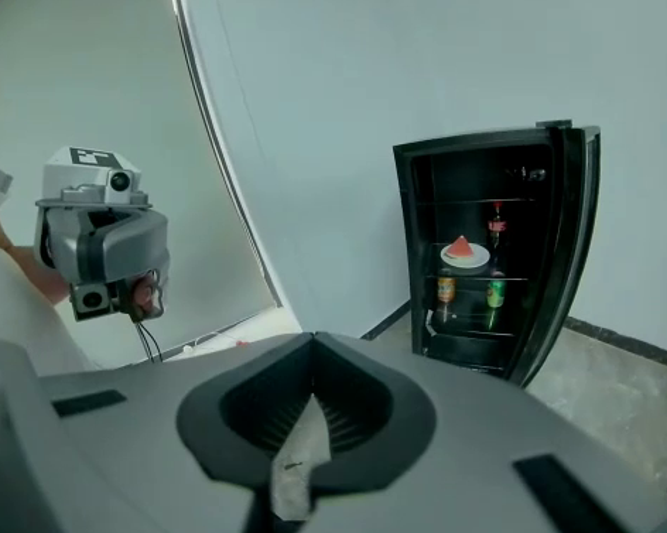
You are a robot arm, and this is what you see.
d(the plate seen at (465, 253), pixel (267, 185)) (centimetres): 69
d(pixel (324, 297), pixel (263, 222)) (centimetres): 44
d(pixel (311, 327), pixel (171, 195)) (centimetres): 84
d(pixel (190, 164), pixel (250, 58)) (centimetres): 47
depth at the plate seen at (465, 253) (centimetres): 61
